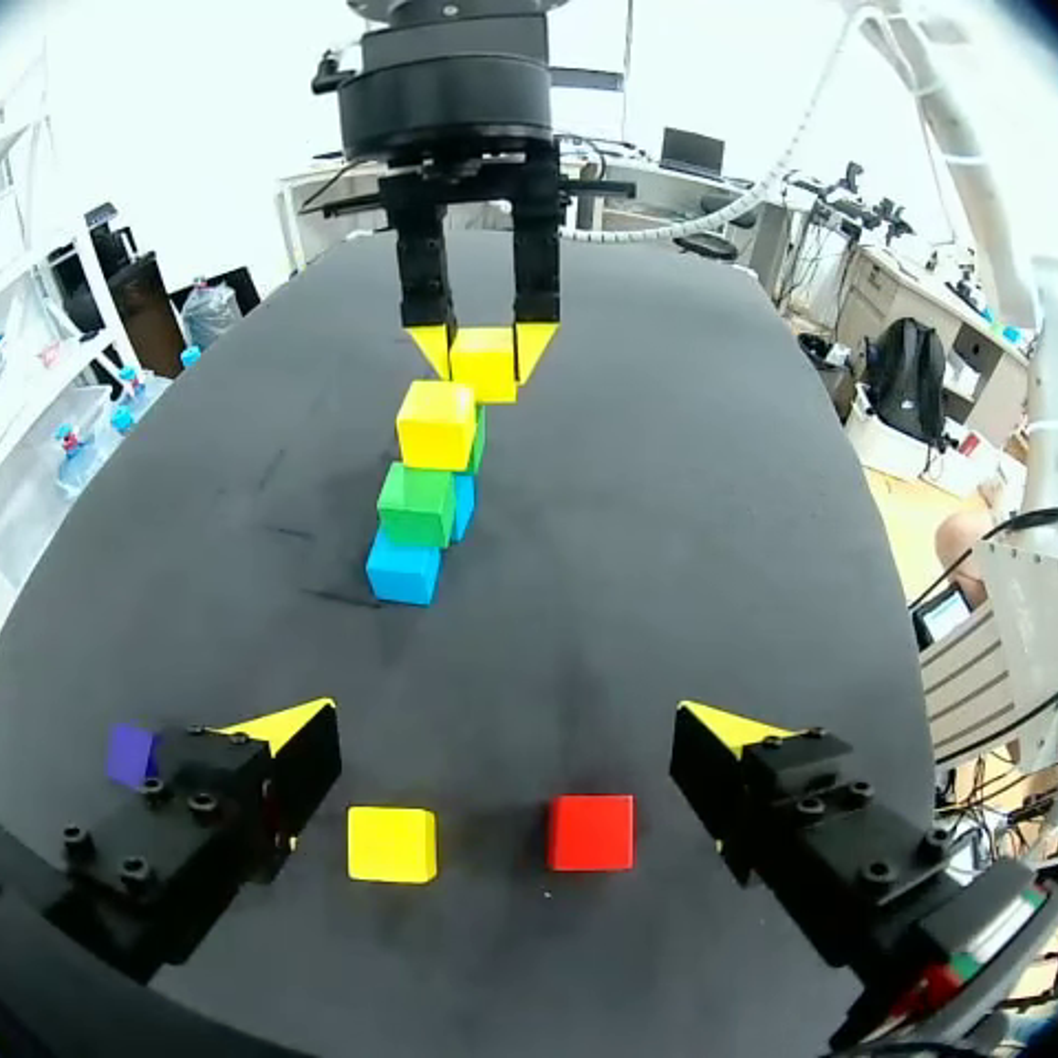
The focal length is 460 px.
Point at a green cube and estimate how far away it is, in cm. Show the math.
Pixel: (417, 497)
Opposite edges: (411, 544), (420, 470)
Span in the image = √((420 − 411)² + (544 − 470)²) = 75 px
Actual span ≈ 3.5 cm
Distance = focal length × actual span ÷ span in the image = 460 × 3.5 ÷ 75 = 21.5 cm
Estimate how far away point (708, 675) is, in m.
0.21
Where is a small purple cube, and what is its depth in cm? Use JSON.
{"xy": [133, 743], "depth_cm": 15.3}
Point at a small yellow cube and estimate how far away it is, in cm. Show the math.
Pixel: (479, 358)
Opposite edges: (450, 364), (514, 364)
Span in the image = 514 − 450 = 64 px
Actual span ≈ 3.1 cm
Distance = focal length × actual span ÷ span in the image = 460 × 3.1 ÷ 64 = 22.3 cm
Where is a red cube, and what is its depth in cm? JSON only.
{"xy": [594, 827], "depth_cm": 14.8}
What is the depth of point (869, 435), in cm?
129.3
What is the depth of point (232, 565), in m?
0.25
